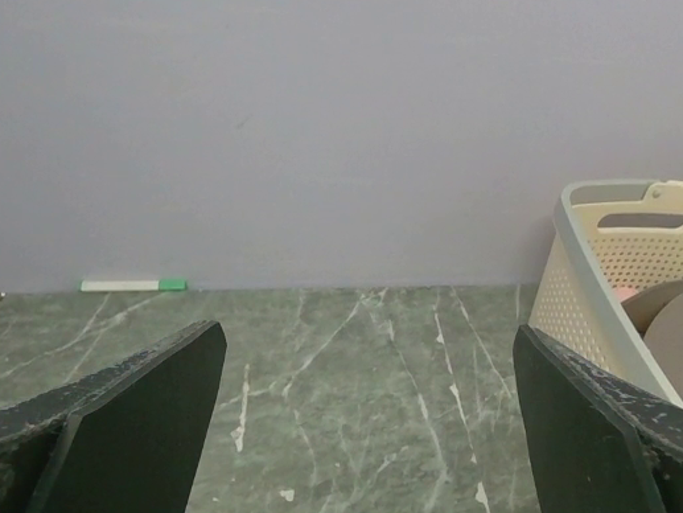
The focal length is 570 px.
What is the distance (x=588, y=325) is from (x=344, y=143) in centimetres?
30.8

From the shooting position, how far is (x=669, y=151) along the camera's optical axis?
0.64 metres

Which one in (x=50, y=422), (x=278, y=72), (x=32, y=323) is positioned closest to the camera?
(x=50, y=422)

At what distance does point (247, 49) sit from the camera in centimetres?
55.0

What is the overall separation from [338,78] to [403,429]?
35.5 centimetres

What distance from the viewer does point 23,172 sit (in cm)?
61.5

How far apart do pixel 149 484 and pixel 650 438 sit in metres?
0.09

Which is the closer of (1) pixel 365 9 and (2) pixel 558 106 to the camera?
(1) pixel 365 9

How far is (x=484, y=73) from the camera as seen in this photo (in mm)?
573

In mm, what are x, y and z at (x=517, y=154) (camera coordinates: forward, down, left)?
(630, -115, -199)

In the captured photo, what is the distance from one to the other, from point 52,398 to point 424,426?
0.51 meters

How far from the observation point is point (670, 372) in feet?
1.55

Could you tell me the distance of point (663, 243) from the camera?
2.074 ft

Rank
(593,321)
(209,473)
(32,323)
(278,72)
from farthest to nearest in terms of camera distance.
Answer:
1. (32,323)
2. (278,72)
3. (209,473)
4. (593,321)

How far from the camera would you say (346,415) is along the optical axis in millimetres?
578

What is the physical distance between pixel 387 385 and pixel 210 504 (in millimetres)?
210

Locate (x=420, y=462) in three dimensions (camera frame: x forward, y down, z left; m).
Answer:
(0.540, 0.198, -0.077)

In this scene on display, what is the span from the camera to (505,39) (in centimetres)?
55.3

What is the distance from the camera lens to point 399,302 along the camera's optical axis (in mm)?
708

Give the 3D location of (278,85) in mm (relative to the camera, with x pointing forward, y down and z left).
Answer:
(572, -168, 61)

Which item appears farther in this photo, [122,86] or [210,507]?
[122,86]

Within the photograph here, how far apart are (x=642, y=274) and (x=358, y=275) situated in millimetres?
346
